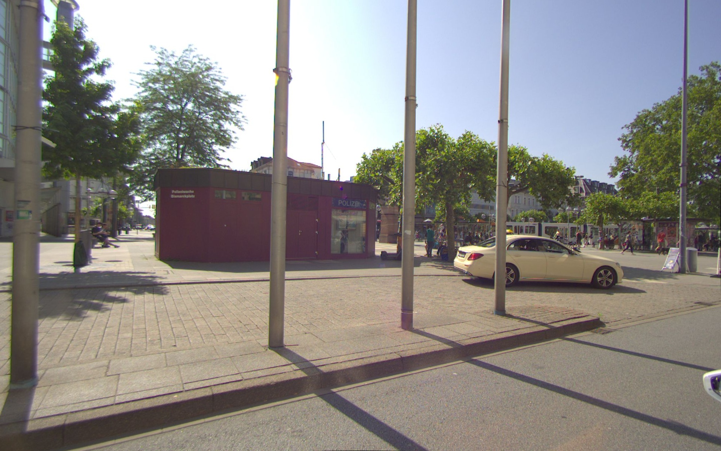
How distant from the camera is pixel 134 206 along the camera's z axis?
5428cm

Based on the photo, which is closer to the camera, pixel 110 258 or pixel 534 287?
pixel 534 287

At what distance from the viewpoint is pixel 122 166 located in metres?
11.5

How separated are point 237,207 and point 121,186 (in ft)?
106

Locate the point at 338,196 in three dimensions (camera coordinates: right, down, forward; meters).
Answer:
(-1.12, -1.34, 16.43)

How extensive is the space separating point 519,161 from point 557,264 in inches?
276

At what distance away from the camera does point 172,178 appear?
44.5 ft

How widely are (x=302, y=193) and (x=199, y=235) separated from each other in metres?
4.28

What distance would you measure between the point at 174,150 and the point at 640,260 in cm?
4693

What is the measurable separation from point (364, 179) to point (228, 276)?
37.3ft

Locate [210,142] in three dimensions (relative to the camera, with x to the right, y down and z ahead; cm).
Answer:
(-1876, -1016, 4548)

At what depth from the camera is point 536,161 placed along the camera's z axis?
1687cm

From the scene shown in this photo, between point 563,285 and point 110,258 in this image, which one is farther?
point 110,258

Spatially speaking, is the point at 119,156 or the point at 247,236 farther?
the point at 247,236

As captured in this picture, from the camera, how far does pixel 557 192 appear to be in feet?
64.0

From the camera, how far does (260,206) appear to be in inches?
569

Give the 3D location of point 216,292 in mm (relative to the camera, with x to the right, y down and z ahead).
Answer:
(-3100, 1297, 7813)

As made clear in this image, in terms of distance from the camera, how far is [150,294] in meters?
7.37

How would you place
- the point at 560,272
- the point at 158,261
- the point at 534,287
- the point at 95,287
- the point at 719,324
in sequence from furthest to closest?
the point at 158,261 → the point at 560,272 → the point at 534,287 → the point at 95,287 → the point at 719,324

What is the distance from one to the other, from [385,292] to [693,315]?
19.2ft

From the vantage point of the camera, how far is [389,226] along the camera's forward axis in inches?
1244

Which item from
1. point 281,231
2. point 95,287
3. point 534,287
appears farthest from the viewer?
point 534,287

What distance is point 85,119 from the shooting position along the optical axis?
10.9 metres
